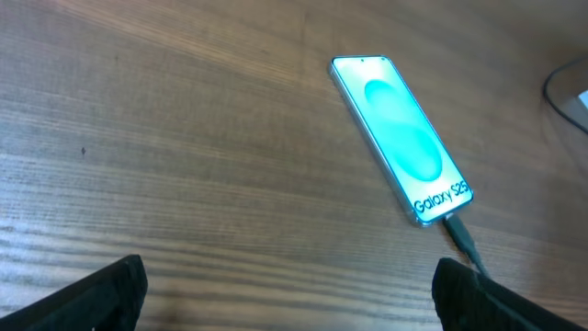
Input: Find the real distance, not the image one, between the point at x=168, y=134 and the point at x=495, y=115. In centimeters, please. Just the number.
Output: 33.5
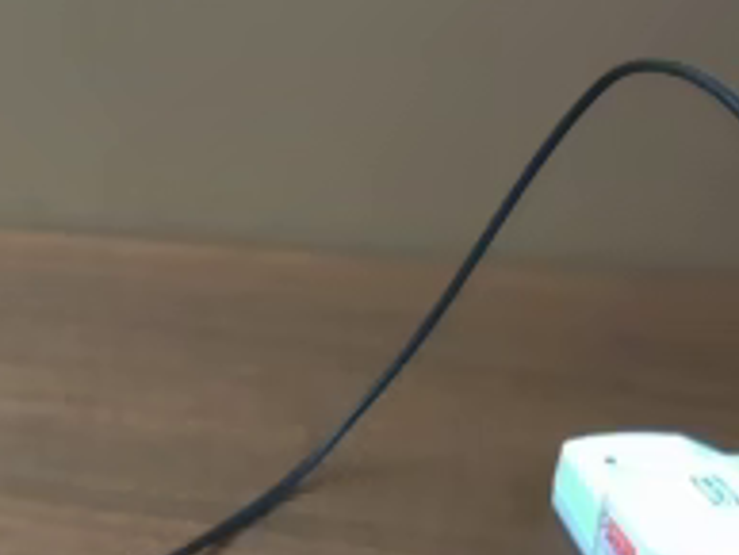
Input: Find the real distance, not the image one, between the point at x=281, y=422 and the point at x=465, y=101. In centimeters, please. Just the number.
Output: 19.9
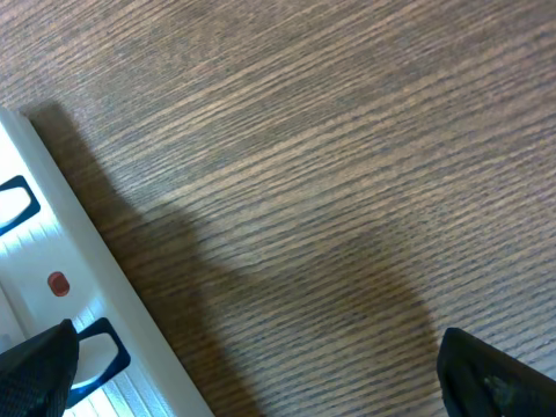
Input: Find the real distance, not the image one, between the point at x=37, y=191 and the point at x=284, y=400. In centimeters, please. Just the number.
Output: 9.8
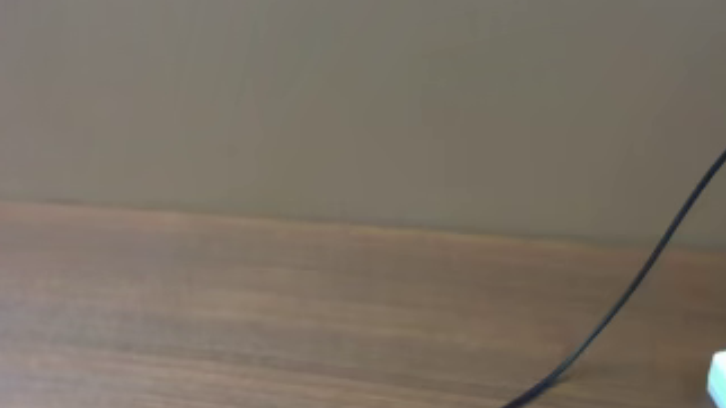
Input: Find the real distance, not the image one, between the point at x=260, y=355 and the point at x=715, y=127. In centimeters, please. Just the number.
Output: 37.9
